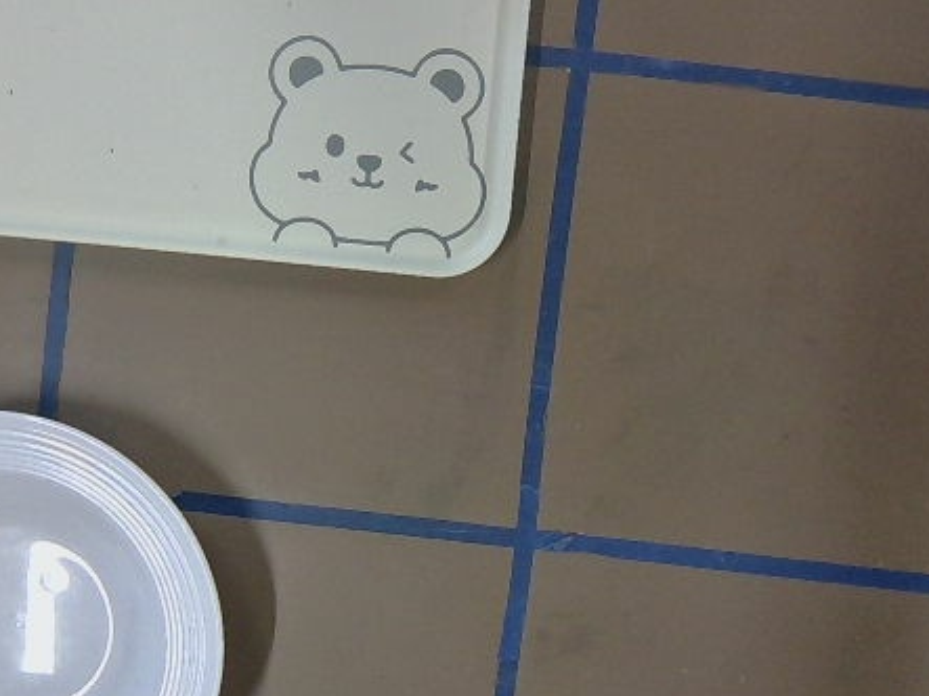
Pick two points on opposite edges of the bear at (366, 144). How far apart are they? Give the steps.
Physical size ≈ 10.2 cm
Opposite edges: (269, 135), (475, 155)
Size in the image = sqrt((475 - 269)^2 + (155 - 135)^2) = 207 px
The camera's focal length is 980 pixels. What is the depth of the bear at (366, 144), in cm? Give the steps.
Depth = focal length * physical size / size in the image = 980 * 10.2 / 207 = 48.3 cm
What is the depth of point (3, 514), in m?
0.480
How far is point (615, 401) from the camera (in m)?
0.490
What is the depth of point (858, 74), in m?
0.480
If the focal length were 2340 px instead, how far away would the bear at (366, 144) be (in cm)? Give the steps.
Depth = focal length * physical size / size in the image = 2340 * 10.2 / 207 = 115.3 cm
